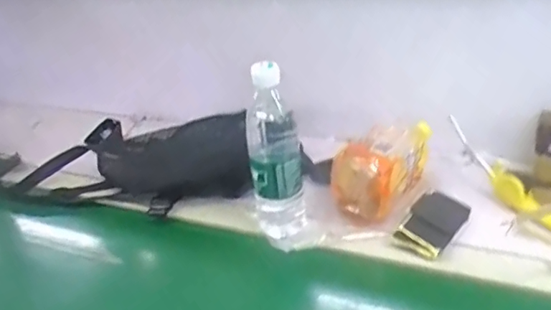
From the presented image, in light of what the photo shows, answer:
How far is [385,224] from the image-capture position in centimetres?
69.8

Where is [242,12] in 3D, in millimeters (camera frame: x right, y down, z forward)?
(-65, -276, 1023)

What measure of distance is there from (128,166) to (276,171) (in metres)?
0.415

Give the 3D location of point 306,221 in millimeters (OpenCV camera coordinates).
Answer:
(42, 89, 710)

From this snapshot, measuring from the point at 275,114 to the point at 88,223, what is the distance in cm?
36.7

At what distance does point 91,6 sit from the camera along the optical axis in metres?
0.595

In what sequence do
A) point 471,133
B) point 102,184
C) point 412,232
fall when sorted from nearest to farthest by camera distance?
point 412,232
point 102,184
point 471,133

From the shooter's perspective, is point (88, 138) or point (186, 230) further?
point (88, 138)

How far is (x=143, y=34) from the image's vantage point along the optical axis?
79.6 centimetres

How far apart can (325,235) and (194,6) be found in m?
0.458

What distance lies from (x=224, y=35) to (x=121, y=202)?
1.376ft

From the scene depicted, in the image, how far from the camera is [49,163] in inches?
34.77

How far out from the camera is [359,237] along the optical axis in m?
0.674

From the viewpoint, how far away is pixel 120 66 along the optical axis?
82.5cm

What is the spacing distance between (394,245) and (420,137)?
17.4cm

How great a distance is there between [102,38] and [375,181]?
0.398 m

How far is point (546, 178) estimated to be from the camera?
0.649 metres

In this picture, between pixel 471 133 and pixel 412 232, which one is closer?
pixel 412 232

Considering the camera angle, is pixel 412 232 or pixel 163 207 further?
pixel 163 207

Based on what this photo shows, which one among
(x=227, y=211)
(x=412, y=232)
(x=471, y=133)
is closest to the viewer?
(x=412, y=232)

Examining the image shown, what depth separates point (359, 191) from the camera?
2.246 feet

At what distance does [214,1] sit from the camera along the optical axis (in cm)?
93.0

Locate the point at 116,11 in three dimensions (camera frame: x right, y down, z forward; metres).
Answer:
(-0.203, -0.182, 0.673)
